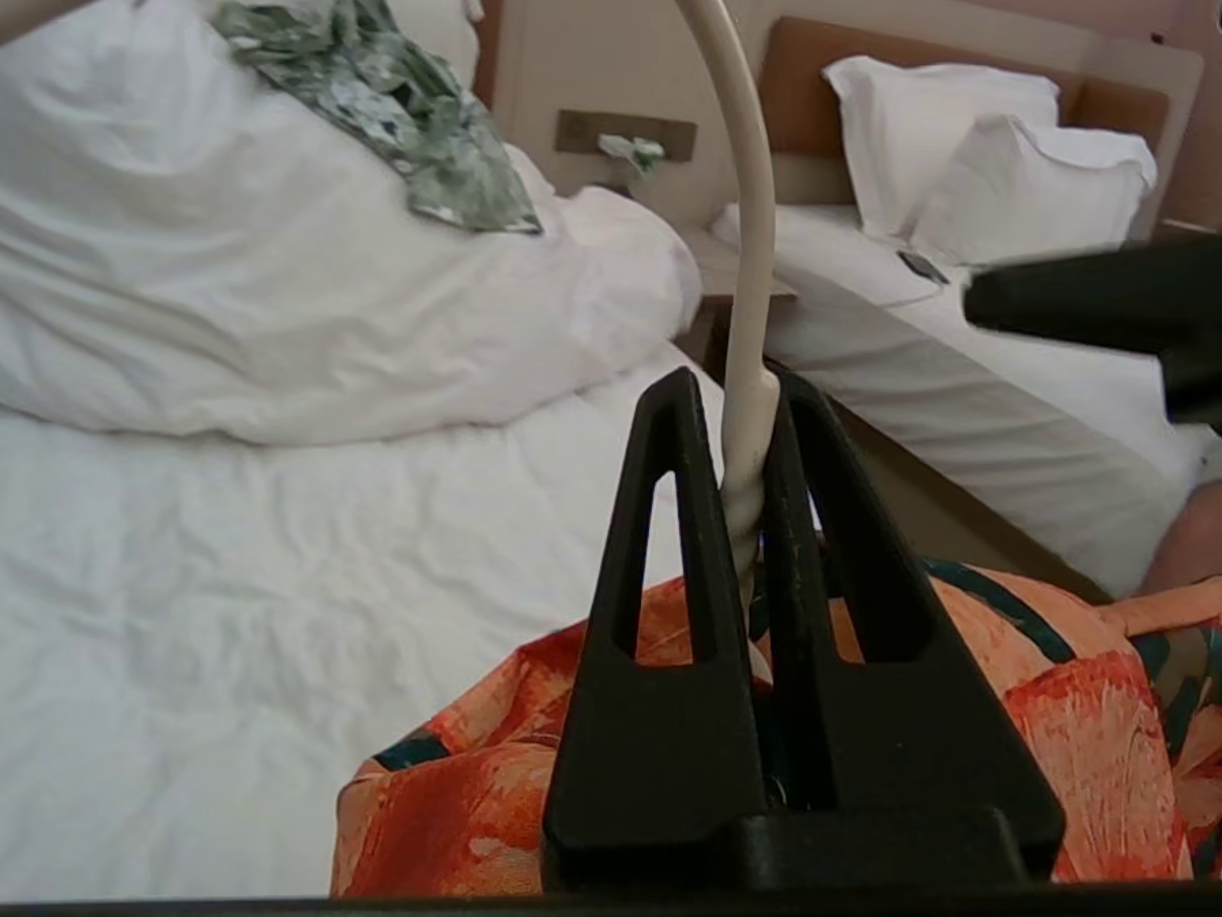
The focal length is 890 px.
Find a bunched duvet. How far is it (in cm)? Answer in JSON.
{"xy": [187, 277], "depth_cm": 83.3}
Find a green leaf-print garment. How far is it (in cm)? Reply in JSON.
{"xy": [390, 98], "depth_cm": 92.0}
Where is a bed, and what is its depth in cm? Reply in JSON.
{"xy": [51, 590], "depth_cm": 66.5}
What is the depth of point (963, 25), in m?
2.24
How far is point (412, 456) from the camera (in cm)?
90.5
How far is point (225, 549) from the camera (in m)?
0.74
